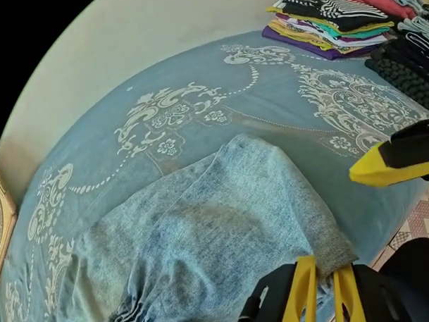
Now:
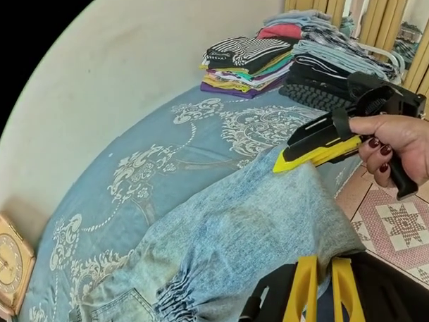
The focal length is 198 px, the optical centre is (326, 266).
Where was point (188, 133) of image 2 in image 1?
[246, 77]
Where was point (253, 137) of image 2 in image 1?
[347, 108]
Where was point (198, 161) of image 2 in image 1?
[264, 117]
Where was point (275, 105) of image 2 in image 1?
[364, 77]
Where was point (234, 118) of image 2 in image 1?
[314, 75]
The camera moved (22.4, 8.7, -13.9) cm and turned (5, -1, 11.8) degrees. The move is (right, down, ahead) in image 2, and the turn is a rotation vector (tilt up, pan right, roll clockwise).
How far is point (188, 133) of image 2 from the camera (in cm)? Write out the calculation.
Same point in image 1: (246, 77)
Lens distortion: too large to triangulate
Depth ≈ 54.5 cm
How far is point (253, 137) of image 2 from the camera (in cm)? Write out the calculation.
Same point in image 1: (347, 108)
Lens distortion: too large to triangulate
Depth ≈ 55.6 cm
